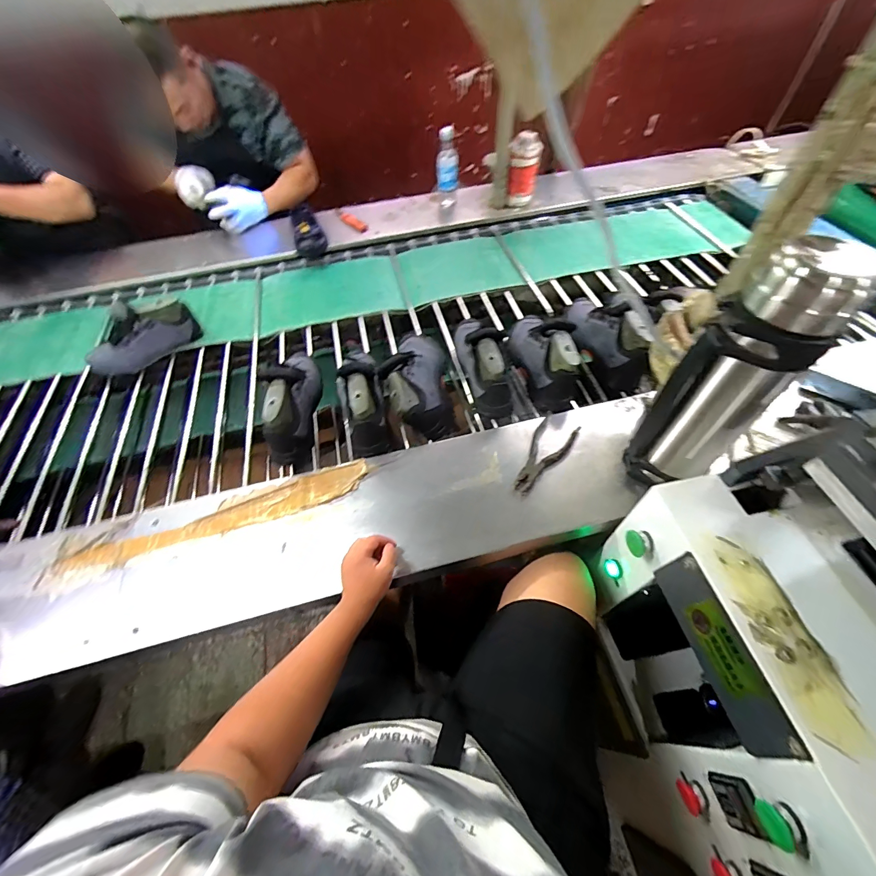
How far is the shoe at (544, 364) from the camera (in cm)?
86.5
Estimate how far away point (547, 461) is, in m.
0.723
